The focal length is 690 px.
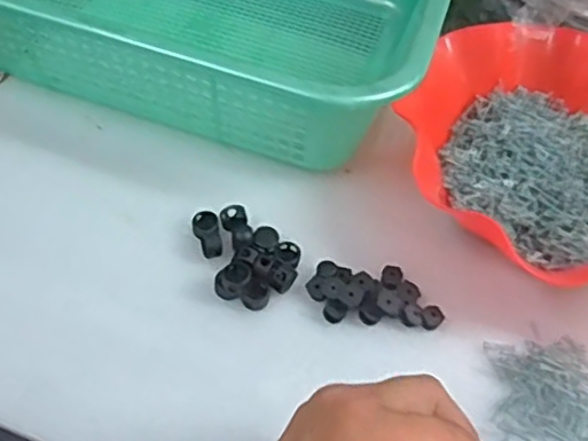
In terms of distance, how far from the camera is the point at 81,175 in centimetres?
47.0

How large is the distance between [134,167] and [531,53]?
30.9 cm

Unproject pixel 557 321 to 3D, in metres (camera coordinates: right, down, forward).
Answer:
(0.161, 0.060, 0.433)

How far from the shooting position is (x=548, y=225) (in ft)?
1.514

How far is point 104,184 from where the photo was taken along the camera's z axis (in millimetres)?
467

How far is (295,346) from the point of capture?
0.417m

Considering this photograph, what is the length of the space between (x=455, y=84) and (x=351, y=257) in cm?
16.9

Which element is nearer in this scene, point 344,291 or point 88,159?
point 344,291

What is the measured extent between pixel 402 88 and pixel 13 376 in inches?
10.86

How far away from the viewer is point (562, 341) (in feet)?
1.394

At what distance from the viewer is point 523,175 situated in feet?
1.574

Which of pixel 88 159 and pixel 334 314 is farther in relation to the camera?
pixel 88 159

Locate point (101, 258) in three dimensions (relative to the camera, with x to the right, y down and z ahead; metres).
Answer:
(-0.120, 0.022, 0.437)

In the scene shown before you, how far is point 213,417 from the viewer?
39.7 cm

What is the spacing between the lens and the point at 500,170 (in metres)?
0.483

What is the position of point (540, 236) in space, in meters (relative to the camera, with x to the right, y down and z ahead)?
(0.162, 0.009, 0.459)

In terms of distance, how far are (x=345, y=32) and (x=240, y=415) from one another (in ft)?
1.154

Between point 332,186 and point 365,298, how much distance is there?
0.100 metres

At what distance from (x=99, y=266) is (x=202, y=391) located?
10.1 centimetres

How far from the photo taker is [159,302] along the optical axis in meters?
0.424
